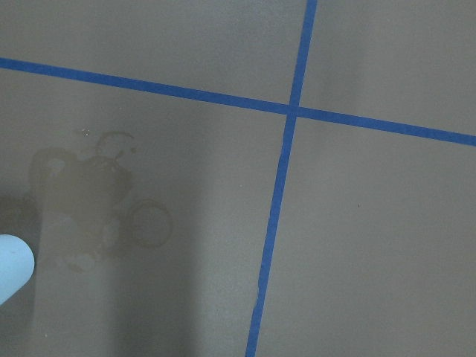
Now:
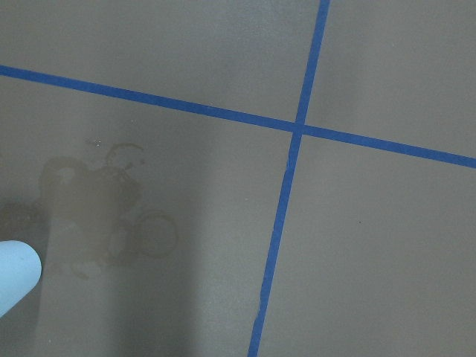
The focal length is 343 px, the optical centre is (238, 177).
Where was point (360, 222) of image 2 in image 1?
[359, 205]
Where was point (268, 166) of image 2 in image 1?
[263, 151]
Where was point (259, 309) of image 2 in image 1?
[258, 298]
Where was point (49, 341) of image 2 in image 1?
[45, 335]
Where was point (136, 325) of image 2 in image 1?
[133, 317]
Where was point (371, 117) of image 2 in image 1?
[368, 97]
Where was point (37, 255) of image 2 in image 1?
[29, 249]
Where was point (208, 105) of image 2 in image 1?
[199, 90]
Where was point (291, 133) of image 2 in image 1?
[285, 116]
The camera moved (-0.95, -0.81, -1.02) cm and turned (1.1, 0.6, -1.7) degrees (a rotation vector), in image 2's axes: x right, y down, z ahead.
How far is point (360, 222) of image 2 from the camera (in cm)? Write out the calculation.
Same point in image 1: (359, 205)
Lens distortion: small
With the camera's turn undone = (359, 205) rotated by (-1.1, -0.6, 1.7) degrees = (354, 215)
Shift in y = 215 - 222 = -7 px, too small to triangulate
Depth by eye ≈ 36.2 cm
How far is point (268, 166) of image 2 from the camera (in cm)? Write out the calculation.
Same point in image 1: (263, 151)
Lens distortion: small
With the camera's turn undone = (263, 151) rotated by (-1.1, -0.6, 1.7) degrees = (260, 158)
Shift in x = 260 - 268 = -8 px, too small to triangulate
Depth by eye ≈ 35.8 cm
